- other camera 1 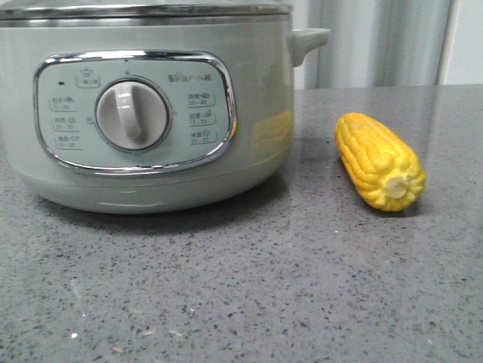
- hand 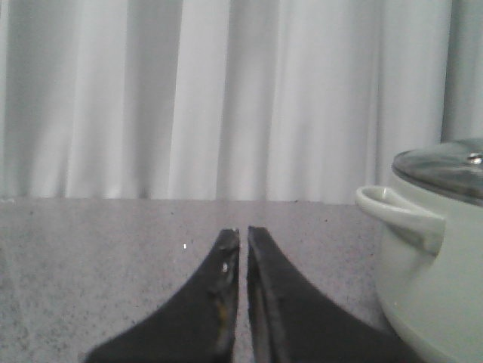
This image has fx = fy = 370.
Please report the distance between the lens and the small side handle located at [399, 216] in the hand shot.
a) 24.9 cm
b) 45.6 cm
a)
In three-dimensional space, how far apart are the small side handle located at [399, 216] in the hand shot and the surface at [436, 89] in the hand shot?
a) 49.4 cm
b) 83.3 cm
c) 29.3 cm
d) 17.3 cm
a)
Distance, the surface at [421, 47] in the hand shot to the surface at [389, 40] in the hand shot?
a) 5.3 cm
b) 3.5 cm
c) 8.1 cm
a)
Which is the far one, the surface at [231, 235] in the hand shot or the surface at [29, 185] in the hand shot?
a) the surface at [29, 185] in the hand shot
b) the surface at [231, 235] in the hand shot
a)
